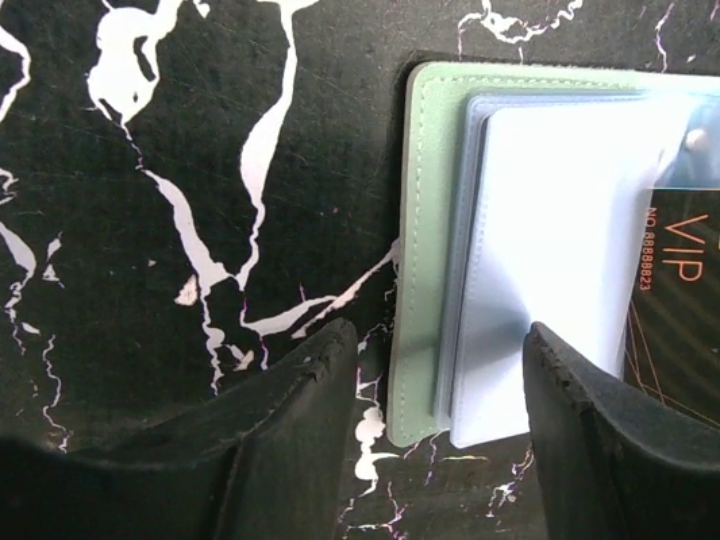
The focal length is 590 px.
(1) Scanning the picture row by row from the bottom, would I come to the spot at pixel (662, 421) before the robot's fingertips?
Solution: yes
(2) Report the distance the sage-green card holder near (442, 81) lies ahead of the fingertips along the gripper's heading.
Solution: 2.9 cm
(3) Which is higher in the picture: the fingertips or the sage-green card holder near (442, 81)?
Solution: the sage-green card holder near (442, 81)
